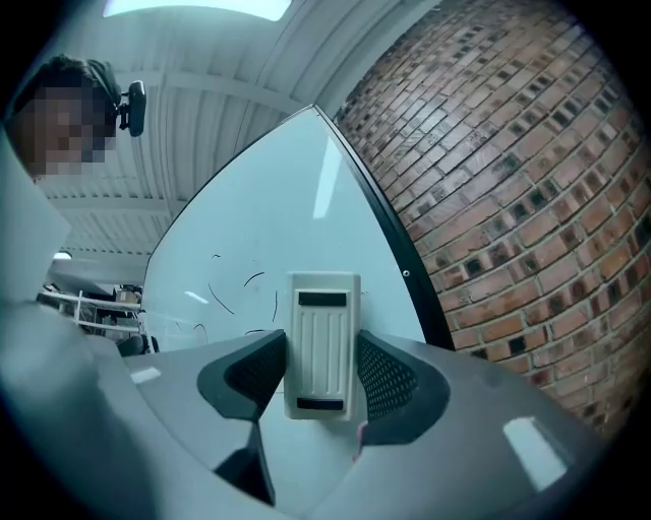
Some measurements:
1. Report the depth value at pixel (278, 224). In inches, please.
7.7 in
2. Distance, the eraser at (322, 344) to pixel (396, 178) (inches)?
24.8 in
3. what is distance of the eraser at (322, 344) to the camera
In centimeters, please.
9.1 cm
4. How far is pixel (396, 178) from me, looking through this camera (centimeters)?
52.6 cm
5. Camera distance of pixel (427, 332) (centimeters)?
10.1 cm
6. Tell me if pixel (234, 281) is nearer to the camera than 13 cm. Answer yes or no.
no
